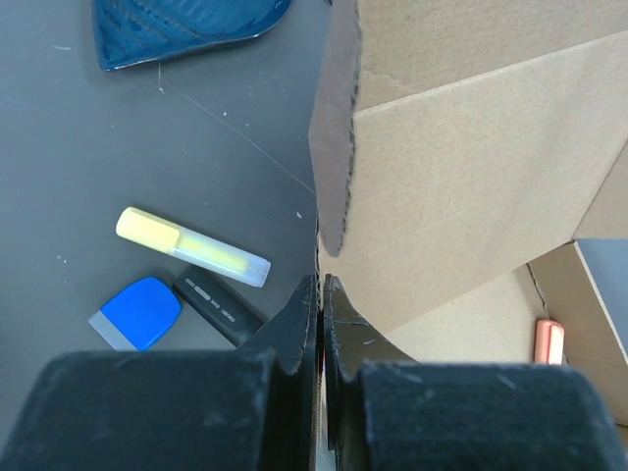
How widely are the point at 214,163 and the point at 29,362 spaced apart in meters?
0.20

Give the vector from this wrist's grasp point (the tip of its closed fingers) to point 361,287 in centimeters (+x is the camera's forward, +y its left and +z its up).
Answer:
(5.9, -2.2, -0.8)

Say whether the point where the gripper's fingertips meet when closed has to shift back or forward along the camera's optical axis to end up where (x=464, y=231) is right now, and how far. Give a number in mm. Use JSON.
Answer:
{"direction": "forward", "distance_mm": 75}

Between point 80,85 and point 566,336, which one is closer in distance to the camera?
point 80,85

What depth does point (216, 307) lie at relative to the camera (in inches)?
11.39

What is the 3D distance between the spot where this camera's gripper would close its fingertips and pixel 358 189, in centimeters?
4.3

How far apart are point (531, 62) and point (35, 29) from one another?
1.144 ft

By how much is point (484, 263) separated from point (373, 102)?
175mm

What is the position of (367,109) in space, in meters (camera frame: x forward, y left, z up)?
(0.138, -0.017, 0.046)

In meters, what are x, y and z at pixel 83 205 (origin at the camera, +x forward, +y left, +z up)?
(0.287, 0.177, 0.023)

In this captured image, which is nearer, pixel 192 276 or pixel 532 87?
pixel 532 87

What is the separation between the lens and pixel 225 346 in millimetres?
301

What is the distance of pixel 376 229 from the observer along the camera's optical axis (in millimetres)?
181

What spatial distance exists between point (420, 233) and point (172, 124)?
225 millimetres

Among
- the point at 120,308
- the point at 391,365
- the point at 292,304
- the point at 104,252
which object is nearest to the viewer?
the point at 391,365

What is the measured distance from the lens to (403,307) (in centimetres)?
25.2

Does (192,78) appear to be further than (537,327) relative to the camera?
No

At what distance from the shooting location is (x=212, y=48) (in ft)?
1.09

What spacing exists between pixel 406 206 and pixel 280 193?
0.548ft

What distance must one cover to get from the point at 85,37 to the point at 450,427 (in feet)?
1.25

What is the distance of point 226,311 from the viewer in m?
0.29

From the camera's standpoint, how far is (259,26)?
0.32m

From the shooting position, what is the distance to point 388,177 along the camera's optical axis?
0.536 feet

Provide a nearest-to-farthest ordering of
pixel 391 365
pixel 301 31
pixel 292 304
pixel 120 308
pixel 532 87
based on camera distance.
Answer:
pixel 391 365
pixel 292 304
pixel 532 87
pixel 120 308
pixel 301 31

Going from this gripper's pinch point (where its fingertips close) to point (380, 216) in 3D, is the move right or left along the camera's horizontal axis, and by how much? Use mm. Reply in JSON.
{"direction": "right", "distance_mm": 27}

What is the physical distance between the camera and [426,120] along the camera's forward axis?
0.15 metres

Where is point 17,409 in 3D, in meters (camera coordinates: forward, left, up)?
(0.258, 0.205, -0.118)
